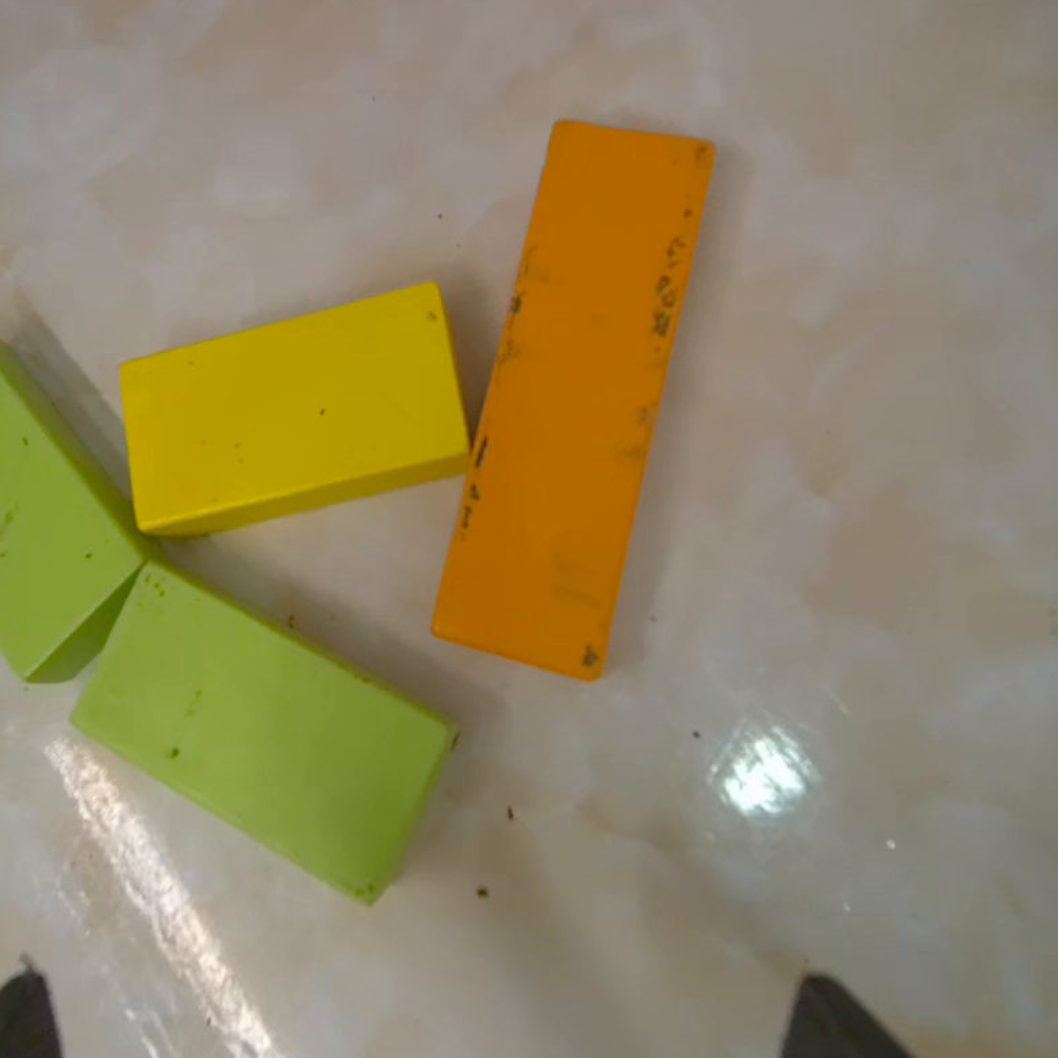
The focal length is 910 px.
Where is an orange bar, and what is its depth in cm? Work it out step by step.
Pixel: (620, 200)
Edge pixels: (515, 659), (630, 132)
Size in the image = sqrt((630 - 515)^2 + (659 - 132)^2) = 539 px
Physical size: about 8.7 cm
Depth = focal length * physical size / size in the image = 910 * 8.7 / 539 = 14.7 cm
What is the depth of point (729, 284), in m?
0.166
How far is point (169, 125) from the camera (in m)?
0.190
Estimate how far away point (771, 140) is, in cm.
16.9
